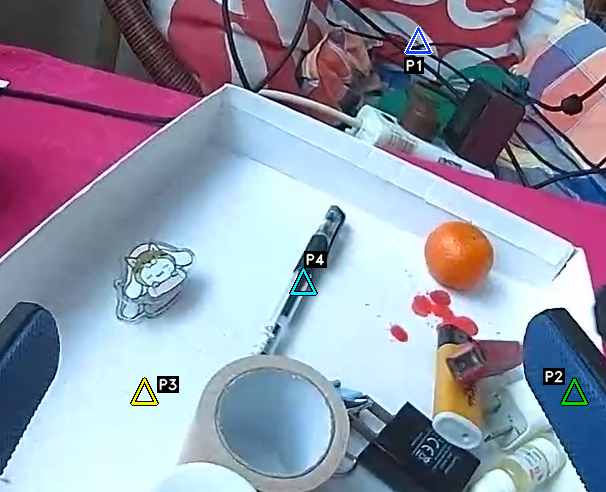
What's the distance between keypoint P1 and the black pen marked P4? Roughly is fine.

56 cm

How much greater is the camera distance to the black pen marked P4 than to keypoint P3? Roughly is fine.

7 cm

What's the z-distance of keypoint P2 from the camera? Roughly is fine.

9 cm

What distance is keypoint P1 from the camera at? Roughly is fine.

73 cm

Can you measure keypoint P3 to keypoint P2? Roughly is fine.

17 cm

